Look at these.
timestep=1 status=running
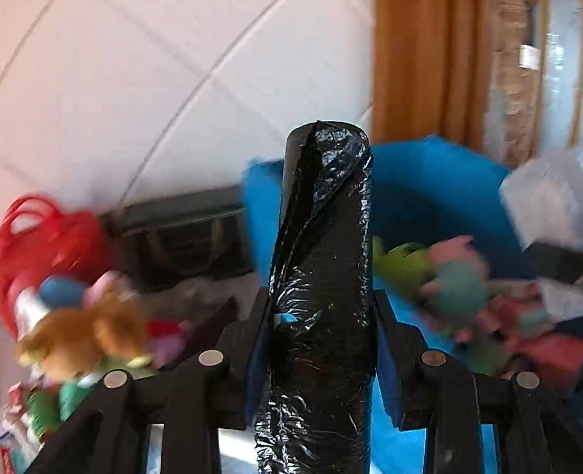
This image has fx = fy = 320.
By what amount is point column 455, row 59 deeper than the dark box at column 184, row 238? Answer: Point column 455, row 59 sits 4.5 in further back.
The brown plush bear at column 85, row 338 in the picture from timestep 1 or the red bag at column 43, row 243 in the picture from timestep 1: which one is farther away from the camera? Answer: Farther: the red bag
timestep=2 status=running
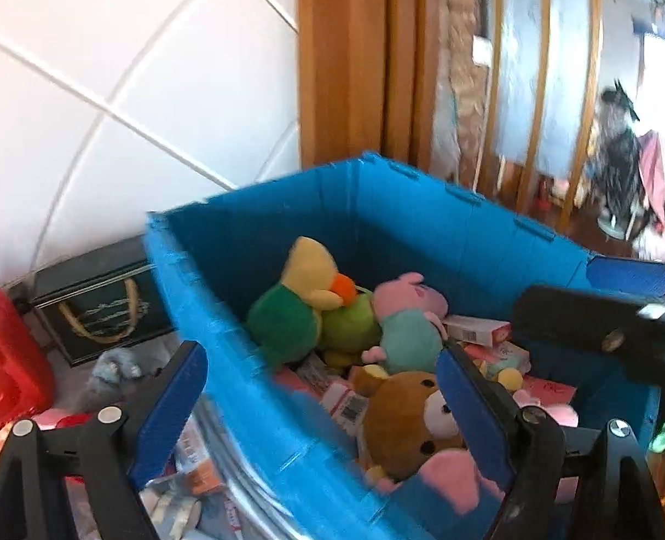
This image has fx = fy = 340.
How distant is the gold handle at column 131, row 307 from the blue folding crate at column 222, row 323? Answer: About 14.7 in, straight-line.
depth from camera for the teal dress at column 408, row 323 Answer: Estimated at 15.9 in.
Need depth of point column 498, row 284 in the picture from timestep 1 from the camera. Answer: The camera is 17.0 in from point column 498, row 284 in the picture from timestep 1.
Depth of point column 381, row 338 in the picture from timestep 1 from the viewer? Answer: It's roughly 3.4 in from the lens.
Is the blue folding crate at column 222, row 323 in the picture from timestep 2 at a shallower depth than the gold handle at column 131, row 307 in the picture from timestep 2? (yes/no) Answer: Yes
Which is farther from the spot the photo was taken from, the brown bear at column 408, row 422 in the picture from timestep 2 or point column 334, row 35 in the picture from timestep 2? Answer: I think point column 334, row 35 in the picture from timestep 2.
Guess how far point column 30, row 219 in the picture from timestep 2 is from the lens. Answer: 16.4 in from the camera.
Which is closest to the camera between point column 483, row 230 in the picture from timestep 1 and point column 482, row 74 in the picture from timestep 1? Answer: Point column 483, row 230 in the picture from timestep 1 is closer to the camera.
